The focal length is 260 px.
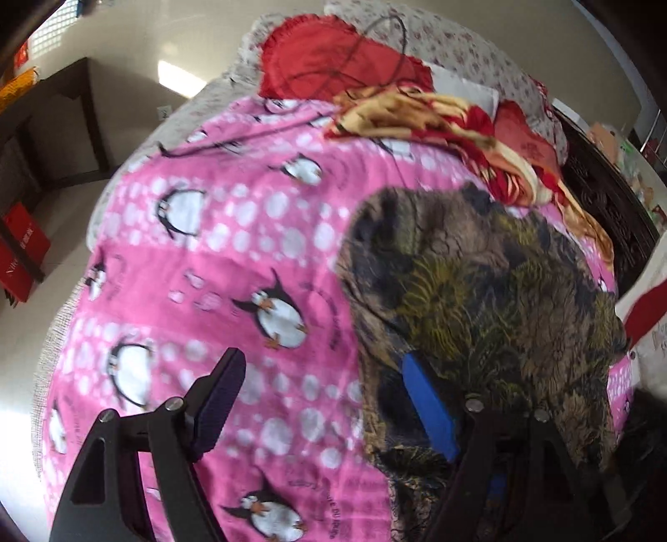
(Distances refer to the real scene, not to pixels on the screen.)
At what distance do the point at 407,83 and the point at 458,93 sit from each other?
18.2 cm

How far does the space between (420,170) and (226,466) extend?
0.300 meters

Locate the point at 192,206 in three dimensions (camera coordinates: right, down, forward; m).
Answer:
(-0.110, -0.067, 0.188)

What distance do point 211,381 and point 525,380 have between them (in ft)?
0.796

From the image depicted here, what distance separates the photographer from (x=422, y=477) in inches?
4.79

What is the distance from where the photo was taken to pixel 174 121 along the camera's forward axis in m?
0.392

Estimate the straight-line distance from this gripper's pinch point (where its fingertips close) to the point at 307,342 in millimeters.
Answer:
34

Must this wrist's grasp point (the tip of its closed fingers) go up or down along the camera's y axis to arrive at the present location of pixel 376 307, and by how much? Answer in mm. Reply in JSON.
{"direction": "up", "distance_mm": 21}

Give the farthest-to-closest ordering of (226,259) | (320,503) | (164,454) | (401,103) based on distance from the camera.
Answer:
(401,103) > (226,259) > (320,503) > (164,454)

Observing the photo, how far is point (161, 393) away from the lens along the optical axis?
0.120 m

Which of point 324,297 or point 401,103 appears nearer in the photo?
point 324,297

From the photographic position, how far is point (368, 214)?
15.9 cm

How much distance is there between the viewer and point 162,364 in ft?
0.420

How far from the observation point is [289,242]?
0.186 meters

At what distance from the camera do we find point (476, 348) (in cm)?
16.9

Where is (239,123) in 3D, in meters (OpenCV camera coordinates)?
(-0.128, -0.251, 0.324)

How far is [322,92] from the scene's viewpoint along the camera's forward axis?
1.447 ft

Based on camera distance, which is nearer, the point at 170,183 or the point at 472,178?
the point at 170,183

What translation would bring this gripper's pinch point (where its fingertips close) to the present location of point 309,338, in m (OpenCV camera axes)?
(-0.008, 0.000, 0.034)

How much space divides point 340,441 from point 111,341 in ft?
0.572

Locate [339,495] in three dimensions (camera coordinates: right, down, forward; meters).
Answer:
(0.011, 0.137, 0.124)

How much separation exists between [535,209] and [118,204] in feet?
1.706

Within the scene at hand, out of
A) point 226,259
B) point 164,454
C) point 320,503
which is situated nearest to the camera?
point 164,454

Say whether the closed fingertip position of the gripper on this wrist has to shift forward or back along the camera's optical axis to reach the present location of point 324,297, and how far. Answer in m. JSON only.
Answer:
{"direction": "forward", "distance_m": 0.051}

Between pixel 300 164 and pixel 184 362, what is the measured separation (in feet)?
0.609

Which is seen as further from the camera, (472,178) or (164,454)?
(472,178)

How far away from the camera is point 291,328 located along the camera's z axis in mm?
164
